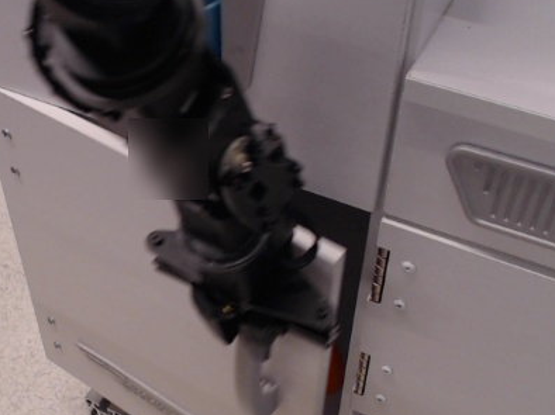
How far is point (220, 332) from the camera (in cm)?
45.7
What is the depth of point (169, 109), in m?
0.271
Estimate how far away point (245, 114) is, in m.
0.302
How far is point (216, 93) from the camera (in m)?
0.285
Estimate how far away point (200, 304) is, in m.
0.431
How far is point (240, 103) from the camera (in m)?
0.295
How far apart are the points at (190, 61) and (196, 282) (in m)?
0.203
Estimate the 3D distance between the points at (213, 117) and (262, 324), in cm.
15.6
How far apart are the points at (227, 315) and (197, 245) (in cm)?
8.9
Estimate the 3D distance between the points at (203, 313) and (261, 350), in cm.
3.6
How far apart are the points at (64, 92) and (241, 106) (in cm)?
6.1
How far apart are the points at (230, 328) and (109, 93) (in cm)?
24.2
